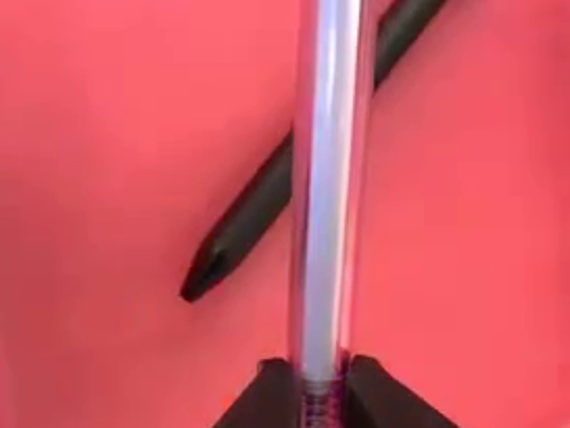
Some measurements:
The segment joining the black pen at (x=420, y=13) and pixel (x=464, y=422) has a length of 11.0 centimeters.
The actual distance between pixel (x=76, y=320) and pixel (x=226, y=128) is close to 5.4 centimeters.
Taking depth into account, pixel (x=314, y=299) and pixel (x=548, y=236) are 12.3 centimeters apart.
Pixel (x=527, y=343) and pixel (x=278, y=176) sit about 9.3 centimeters from each other.
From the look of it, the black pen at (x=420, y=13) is 16.7 centimeters from the camera.
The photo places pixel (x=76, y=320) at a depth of 14.5 centimeters.
